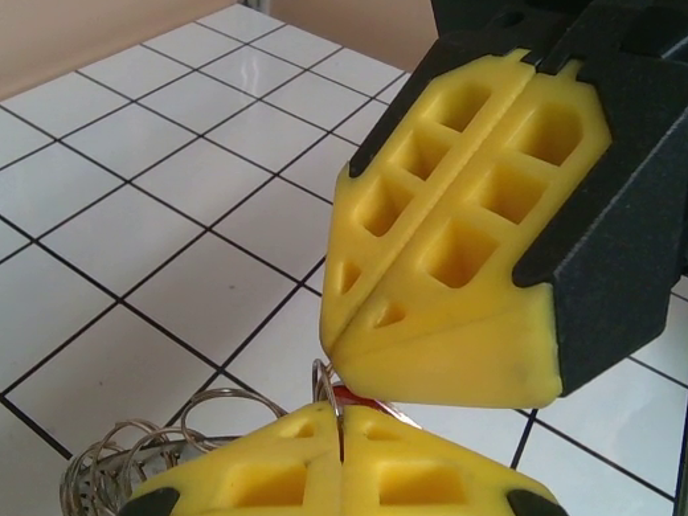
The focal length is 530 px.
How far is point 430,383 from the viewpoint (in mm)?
93

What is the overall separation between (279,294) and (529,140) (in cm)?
34.6

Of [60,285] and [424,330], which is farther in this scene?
[60,285]

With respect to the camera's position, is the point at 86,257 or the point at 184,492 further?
the point at 86,257

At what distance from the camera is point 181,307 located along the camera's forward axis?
400 mm

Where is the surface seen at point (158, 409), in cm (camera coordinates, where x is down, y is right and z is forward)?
(10.0, -12.2, 34.4)

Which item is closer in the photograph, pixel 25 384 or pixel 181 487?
pixel 181 487

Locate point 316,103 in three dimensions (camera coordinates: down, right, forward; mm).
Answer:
(-185, -33, 623)

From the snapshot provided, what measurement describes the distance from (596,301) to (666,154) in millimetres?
25

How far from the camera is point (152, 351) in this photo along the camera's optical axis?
37.1 centimetres

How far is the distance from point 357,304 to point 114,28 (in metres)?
0.71

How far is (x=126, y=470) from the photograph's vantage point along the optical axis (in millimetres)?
313

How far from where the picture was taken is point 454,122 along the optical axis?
10.3cm

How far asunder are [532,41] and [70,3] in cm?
66.4

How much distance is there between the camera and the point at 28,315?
376 mm

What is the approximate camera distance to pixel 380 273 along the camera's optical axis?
93 millimetres

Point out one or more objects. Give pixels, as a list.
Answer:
- key (353,401)

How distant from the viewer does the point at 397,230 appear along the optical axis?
93 mm
